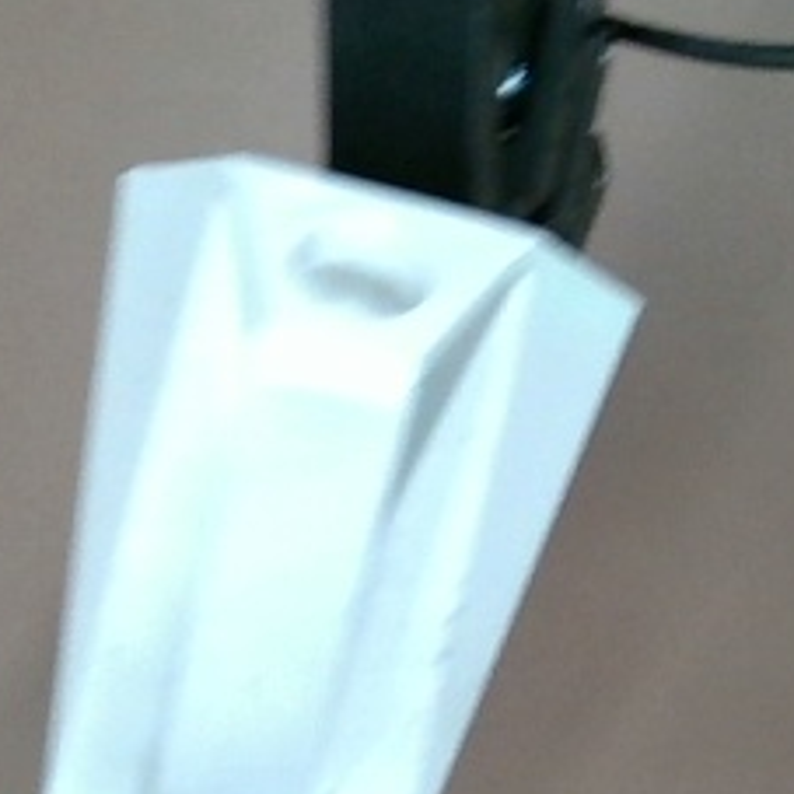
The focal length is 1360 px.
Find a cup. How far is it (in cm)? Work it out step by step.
Position in the image: (320, 550)
Opposite edges: (77, 494), (517, 608)
Size in the image = √((517 − 77)² + (608 − 494)²) = 455 px
Physical size ≈ 7.9 cm
Depth = focal length × physical size ÷ size in the image = 1360 × 7.9 ÷ 455 = 23.6 cm
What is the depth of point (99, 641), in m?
0.24
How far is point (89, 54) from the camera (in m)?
0.64
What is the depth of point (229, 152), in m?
0.64
